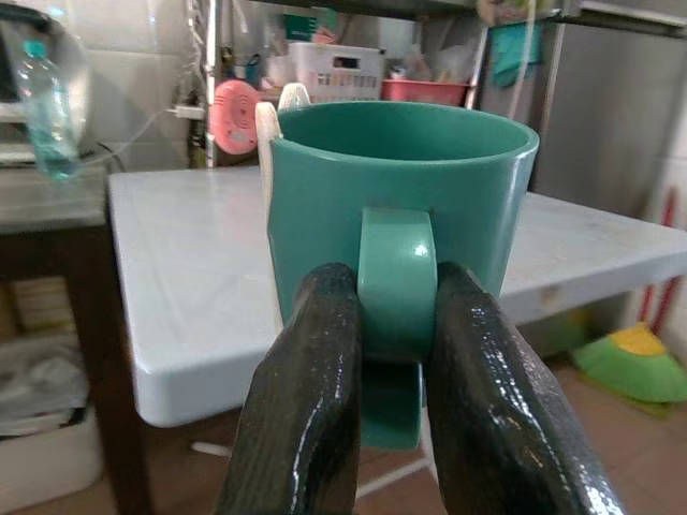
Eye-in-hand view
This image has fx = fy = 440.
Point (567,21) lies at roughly 39.0 inches from the camera.
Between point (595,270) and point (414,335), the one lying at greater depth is point (595,270).
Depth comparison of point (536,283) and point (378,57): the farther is point (378,57).
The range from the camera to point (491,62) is 45.7 inches.
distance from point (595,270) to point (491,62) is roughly 33.4 inches
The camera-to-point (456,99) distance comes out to 47.2 inches.
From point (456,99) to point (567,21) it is 12.1 inches.
